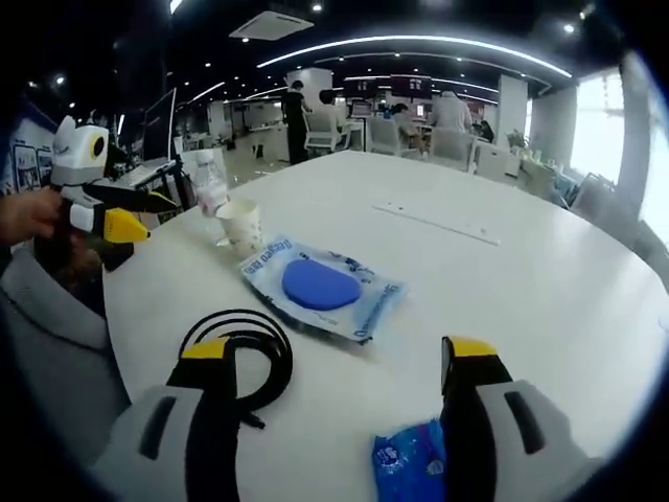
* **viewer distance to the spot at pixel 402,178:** 69 cm
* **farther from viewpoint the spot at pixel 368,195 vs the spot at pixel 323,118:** the spot at pixel 323,118
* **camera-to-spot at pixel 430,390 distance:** 17 cm
